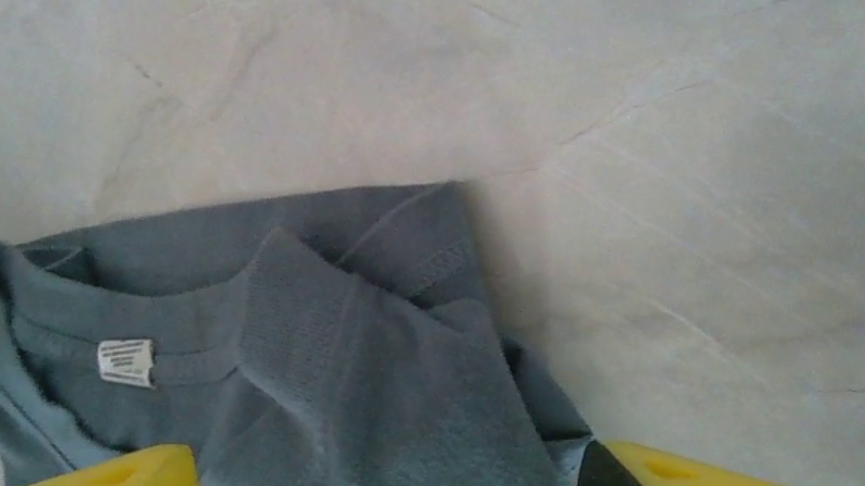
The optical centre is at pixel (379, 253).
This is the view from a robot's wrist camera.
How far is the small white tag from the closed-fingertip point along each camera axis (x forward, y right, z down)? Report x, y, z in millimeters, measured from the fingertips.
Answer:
(126, -96, 5)
